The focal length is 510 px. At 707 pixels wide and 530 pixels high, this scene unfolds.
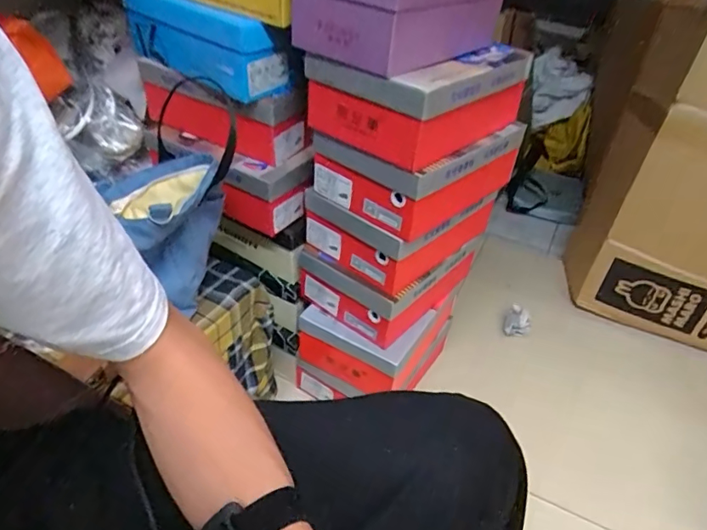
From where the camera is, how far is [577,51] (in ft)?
5.555

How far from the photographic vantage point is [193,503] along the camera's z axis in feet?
1.014

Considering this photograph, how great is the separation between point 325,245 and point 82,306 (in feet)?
1.988

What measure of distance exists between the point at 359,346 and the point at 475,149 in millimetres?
382

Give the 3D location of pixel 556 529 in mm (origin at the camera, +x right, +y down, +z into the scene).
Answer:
(340, 444, 852)

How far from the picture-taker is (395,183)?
707mm

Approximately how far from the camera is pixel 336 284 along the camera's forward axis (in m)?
0.884

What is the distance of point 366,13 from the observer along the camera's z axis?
0.615 metres

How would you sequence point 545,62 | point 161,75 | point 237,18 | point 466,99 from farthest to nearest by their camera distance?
point 545,62 > point 161,75 > point 237,18 > point 466,99

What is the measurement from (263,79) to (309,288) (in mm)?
369

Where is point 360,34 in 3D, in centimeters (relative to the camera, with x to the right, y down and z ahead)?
(0.9, -28.7, 63.2)

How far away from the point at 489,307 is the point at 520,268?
5.26 inches

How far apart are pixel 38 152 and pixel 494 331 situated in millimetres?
1223

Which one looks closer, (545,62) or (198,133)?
(198,133)

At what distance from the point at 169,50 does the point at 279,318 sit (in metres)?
0.527

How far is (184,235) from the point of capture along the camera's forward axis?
0.733 meters

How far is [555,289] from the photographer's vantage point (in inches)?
52.02

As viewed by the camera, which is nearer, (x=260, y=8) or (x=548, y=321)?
(x=260, y=8)

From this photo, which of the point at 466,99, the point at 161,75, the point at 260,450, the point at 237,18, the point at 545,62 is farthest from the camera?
the point at 545,62

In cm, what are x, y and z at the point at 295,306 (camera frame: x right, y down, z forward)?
(-11.3, 8.0, 98.8)

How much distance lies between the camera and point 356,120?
0.709 metres

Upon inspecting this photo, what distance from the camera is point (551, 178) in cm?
163.4

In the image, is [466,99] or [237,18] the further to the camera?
[237,18]
